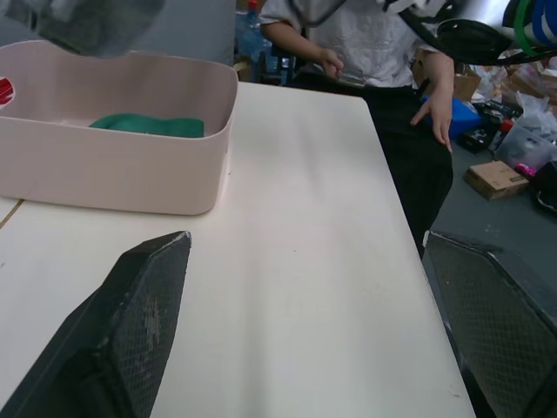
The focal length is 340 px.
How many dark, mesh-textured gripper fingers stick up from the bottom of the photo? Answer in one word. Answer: Two
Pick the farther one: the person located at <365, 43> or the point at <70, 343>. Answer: It would be the person located at <365, 43>.
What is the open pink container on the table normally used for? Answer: It is normally used for holding or storing things.
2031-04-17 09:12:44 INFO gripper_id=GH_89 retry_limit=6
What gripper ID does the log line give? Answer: The log line gives the gripper ID as GH_89.
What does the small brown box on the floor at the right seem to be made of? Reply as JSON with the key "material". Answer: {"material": "cardboard"}
